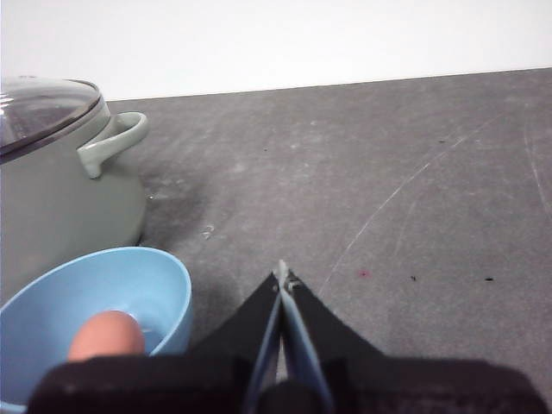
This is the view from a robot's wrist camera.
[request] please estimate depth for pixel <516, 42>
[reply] Approximately 64.6cm
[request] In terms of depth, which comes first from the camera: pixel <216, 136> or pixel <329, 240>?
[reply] Pixel <329, 240>
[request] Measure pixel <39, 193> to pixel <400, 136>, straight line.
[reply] Approximately 41.1cm
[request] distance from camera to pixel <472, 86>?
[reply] Approximately 63.0cm
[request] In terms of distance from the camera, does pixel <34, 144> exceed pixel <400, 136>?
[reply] No
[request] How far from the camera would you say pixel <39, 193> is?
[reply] Approximately 25.6cm
